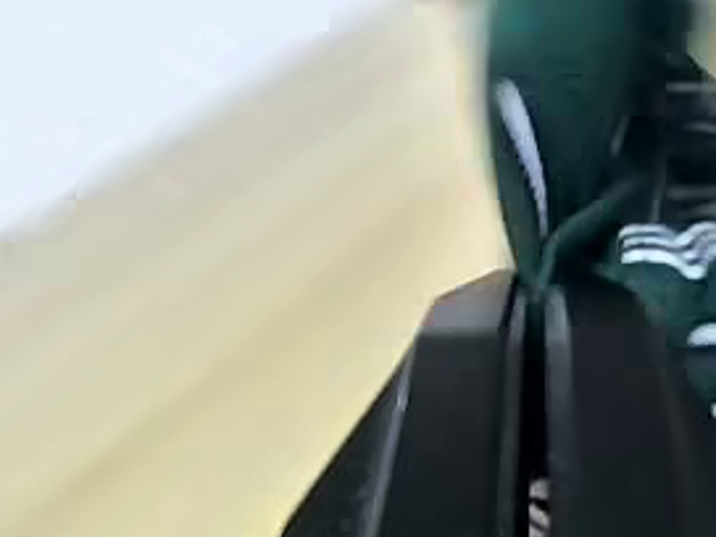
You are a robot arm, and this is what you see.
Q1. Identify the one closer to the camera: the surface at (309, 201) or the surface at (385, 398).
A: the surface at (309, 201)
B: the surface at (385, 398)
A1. B: the surface at (385, 398)

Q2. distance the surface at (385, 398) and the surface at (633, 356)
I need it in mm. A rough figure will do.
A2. 23 mm

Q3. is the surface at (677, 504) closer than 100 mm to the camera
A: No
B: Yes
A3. B: Yes

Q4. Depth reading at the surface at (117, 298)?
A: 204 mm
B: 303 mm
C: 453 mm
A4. C: 453 mm

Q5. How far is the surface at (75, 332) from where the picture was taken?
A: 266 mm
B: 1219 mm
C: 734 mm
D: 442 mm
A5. D: 442 mm

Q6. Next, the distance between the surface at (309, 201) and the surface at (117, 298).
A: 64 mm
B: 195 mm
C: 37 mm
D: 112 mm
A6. D: 112 mm

